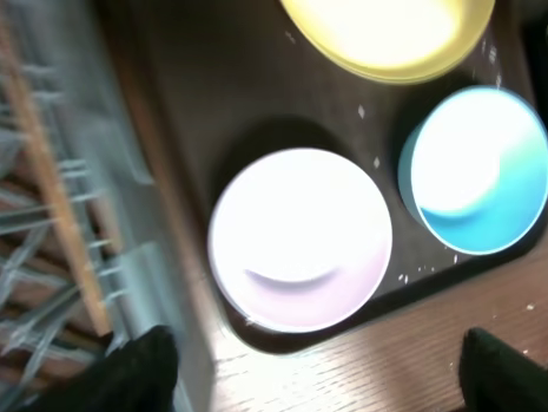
Prompt: Would cropping away the right half of this picture keep the part of the yellow plate near [398, 41] in view?
Response: No.

Prompt: Pushing the yellow plate near [398, 41] from its right side in the image, would it travel toward the middle or the edge of the photo?
Response: The middle.

Prompt: Would rotating the camera to the right push the light blue bowl near [482, 118] further from the centre of view?
Response: No.

